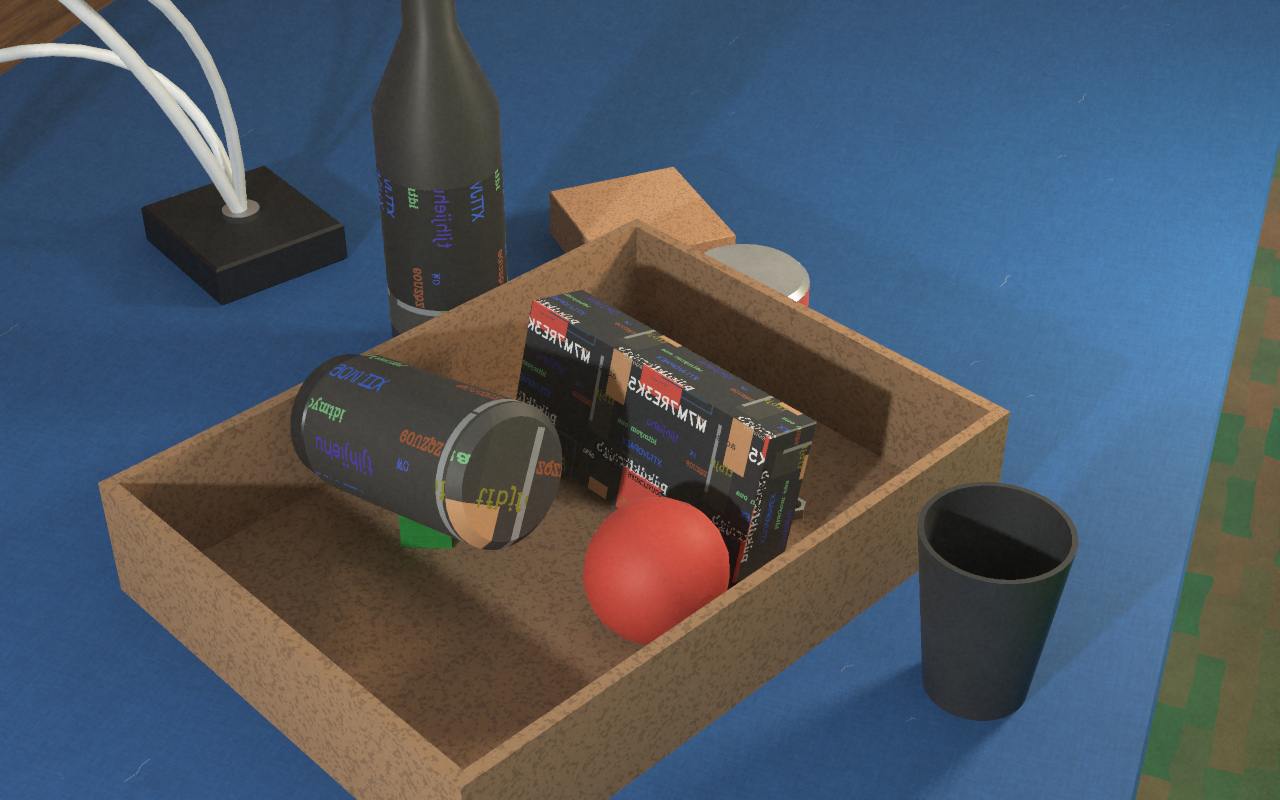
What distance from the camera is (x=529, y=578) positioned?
101.9cm

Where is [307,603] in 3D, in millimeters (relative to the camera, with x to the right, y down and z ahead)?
(-182, 112, 1002)

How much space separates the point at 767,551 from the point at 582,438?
0.132 m

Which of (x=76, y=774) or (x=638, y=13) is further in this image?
(x=638, y=13)

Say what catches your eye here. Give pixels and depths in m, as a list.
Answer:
- jar (428, 448): 0.930 m
- box (665, 424): 1.014 m

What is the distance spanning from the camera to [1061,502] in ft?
3.541

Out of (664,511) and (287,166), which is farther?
(287,166)

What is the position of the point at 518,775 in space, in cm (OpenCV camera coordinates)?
(-5.5, 17.0, 82.7)

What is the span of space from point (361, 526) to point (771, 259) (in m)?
0.350

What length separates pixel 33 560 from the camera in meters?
1.036

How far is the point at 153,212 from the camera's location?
129.5 centimetres

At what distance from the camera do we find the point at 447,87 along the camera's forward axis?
41.41 inches

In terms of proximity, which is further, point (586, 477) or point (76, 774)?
point (586, 477)

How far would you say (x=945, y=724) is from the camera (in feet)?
3.062

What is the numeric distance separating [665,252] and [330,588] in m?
0.321

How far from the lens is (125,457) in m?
1.113

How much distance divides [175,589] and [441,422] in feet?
0.548

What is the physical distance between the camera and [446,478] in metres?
0.918
